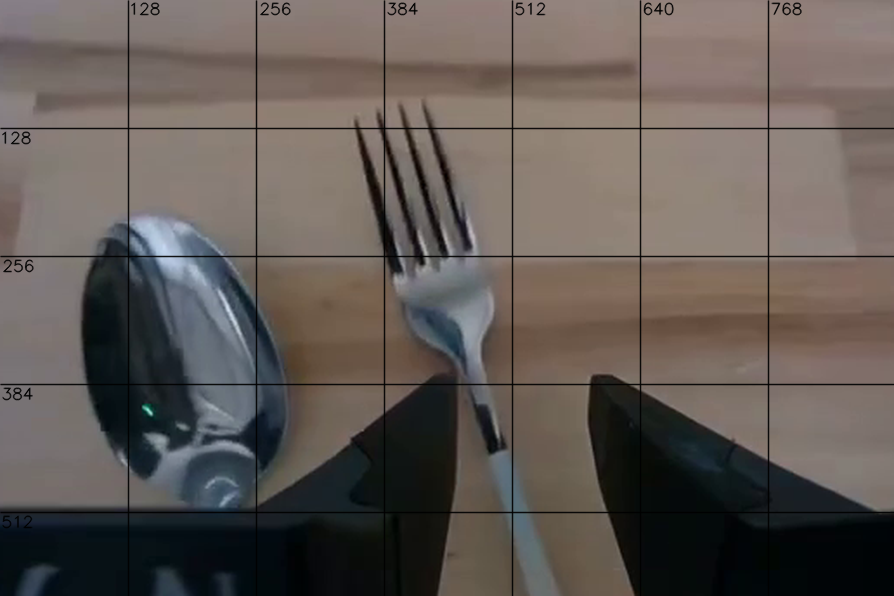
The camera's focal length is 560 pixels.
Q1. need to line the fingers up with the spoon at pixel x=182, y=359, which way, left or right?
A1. left

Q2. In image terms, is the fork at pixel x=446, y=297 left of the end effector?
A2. yes

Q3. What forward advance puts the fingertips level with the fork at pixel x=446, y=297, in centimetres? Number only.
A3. 2

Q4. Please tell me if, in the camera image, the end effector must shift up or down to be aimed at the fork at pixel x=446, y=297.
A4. up

